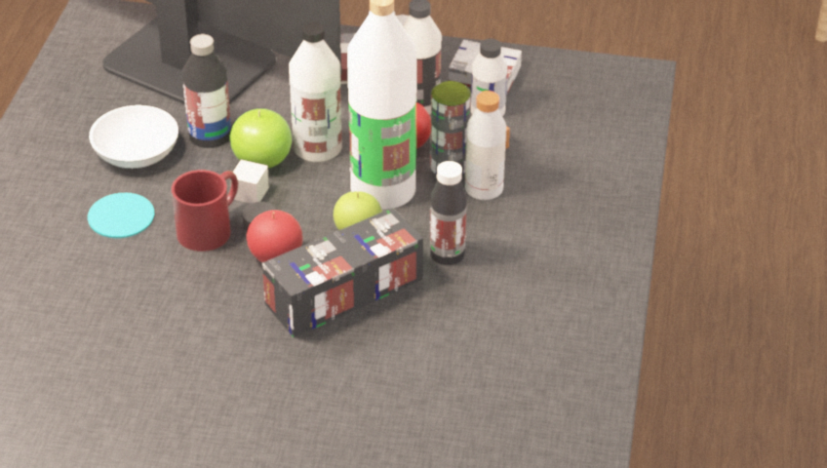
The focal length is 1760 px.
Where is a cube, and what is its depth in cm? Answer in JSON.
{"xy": [251, 181], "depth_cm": 235.9}
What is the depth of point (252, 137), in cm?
238.6
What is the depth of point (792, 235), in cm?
361.5
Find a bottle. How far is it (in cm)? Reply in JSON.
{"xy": [207, 96], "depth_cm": 241.0}
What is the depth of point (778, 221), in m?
3.65
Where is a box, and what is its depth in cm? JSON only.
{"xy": [342, 271], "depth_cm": 217.8}
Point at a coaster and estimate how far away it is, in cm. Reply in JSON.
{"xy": [121, 215], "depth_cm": 235.7}
